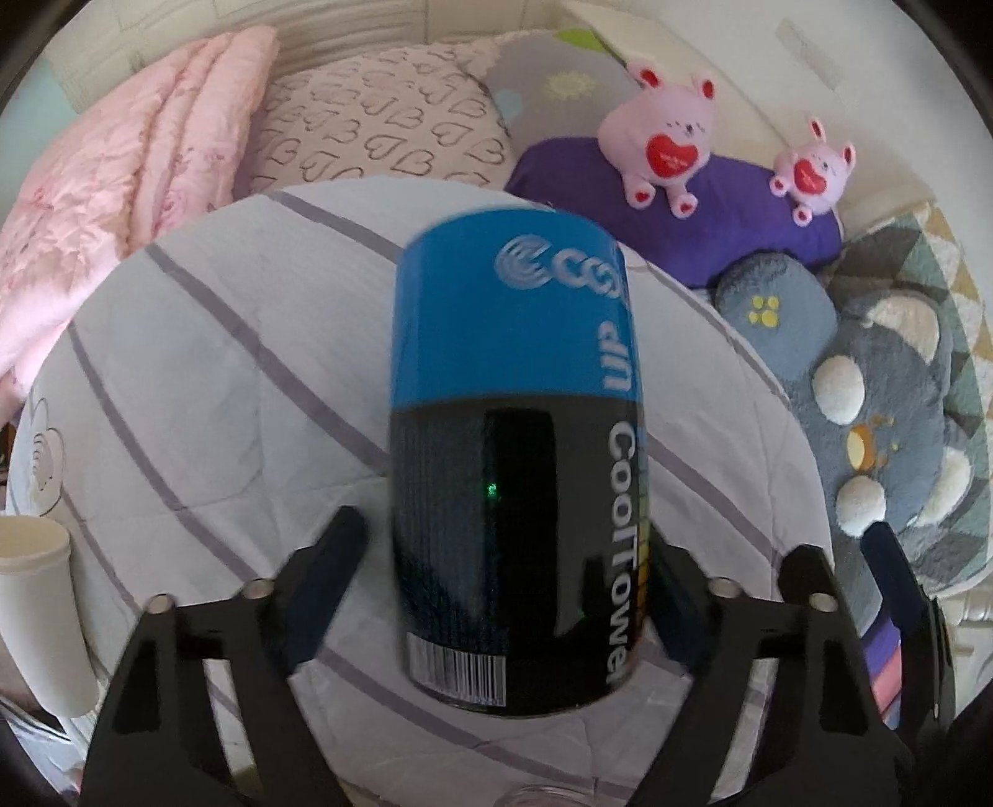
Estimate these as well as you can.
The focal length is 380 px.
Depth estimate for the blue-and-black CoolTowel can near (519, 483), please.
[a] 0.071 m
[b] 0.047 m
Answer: [a] 0.071 m
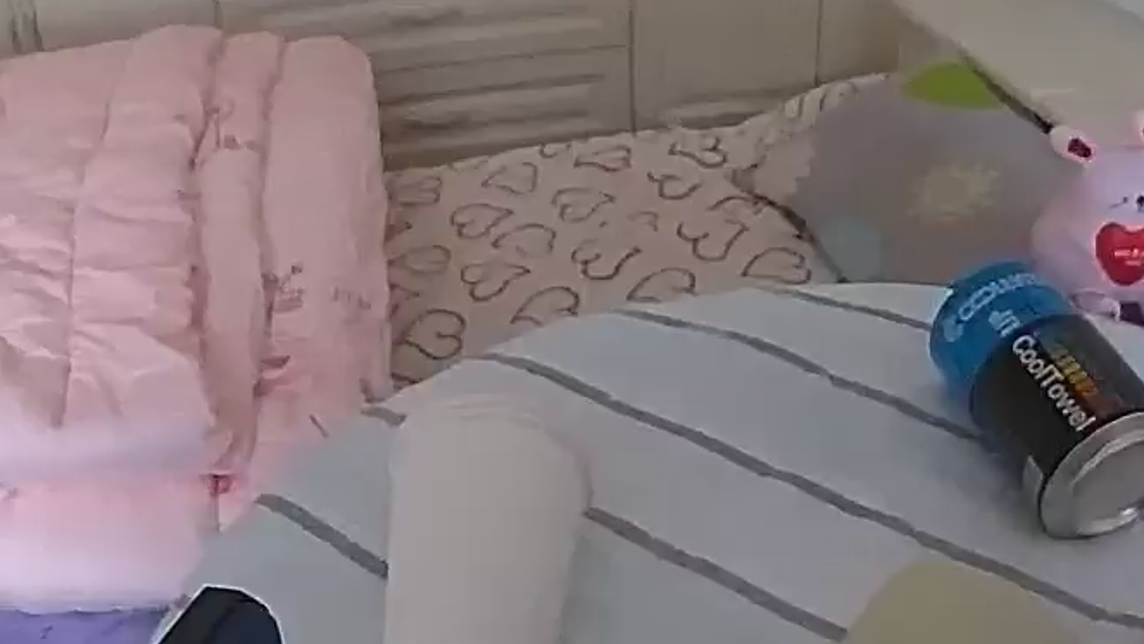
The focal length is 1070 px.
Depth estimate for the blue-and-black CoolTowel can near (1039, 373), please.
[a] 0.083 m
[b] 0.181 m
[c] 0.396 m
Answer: [c] 0.396 m
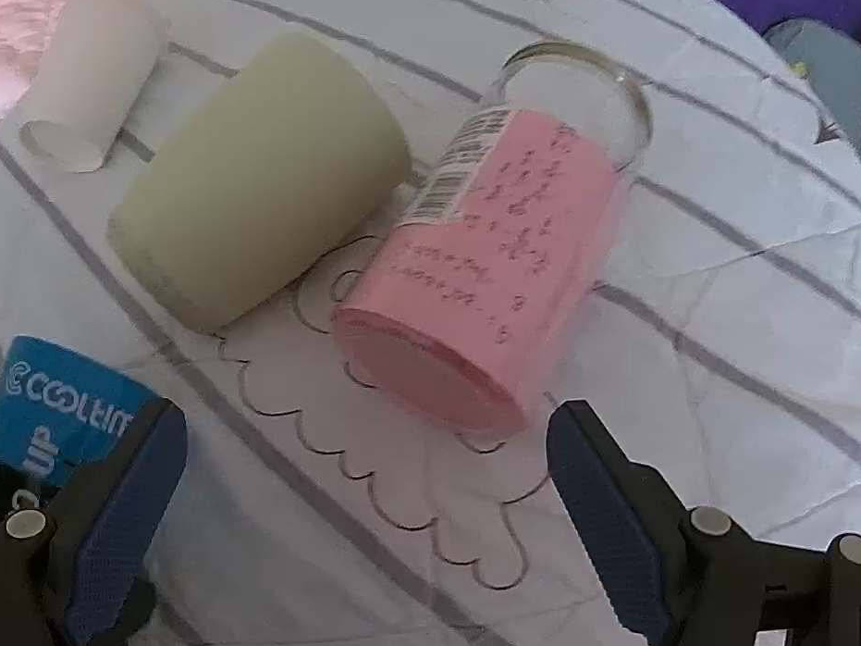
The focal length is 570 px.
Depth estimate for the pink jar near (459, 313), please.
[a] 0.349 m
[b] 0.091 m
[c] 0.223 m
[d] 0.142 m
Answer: [d] 0.142 m
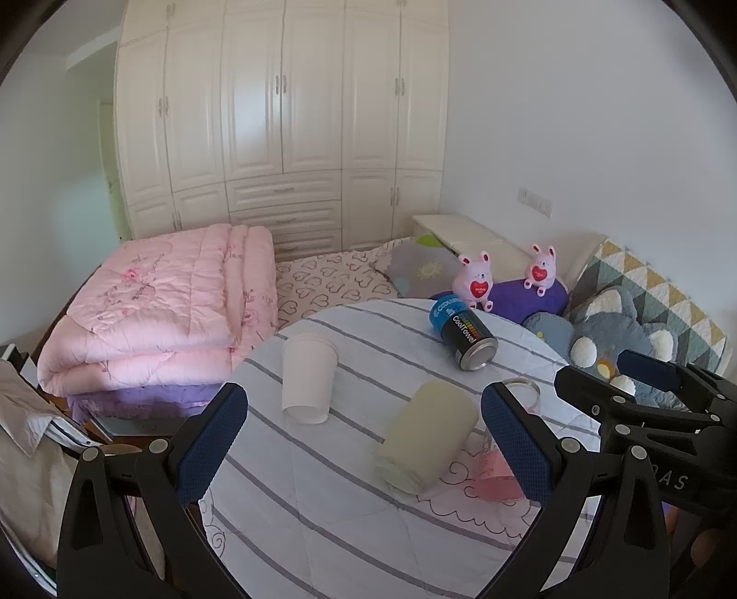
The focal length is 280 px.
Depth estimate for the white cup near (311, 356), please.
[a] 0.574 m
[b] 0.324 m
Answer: [b] 0.324 m
